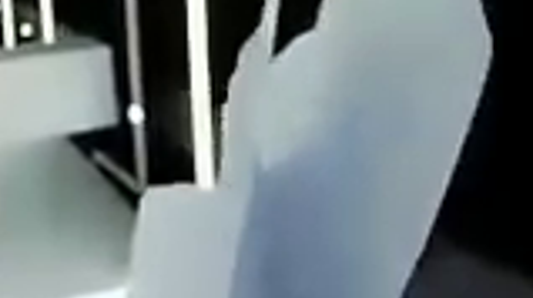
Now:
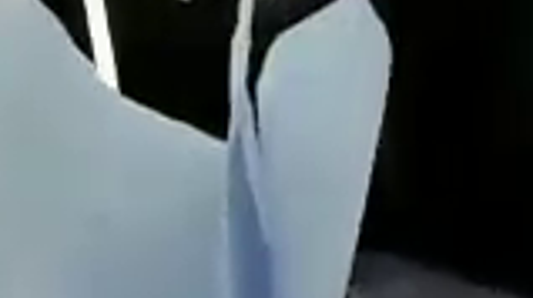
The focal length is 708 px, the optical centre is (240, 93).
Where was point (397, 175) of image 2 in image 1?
[472, 160]
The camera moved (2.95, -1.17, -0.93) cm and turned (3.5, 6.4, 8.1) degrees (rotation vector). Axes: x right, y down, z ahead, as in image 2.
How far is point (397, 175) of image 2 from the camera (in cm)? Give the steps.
Same point in image 1: (472, 160)
Lens distortion: too large to triangulate
Depth: about 286.4 cm
